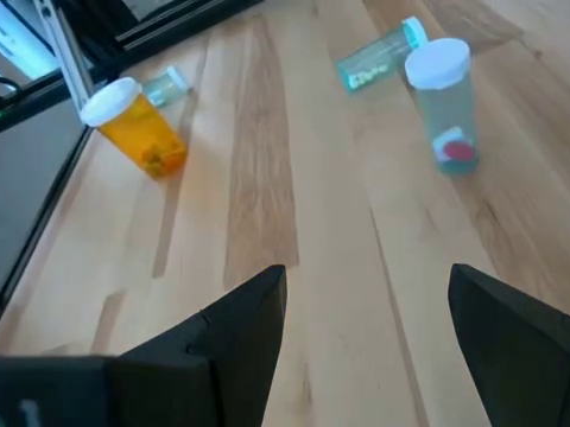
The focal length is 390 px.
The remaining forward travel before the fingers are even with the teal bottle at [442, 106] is 8cm.
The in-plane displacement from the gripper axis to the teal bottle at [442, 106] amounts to 4cm to the right and 4cm up.
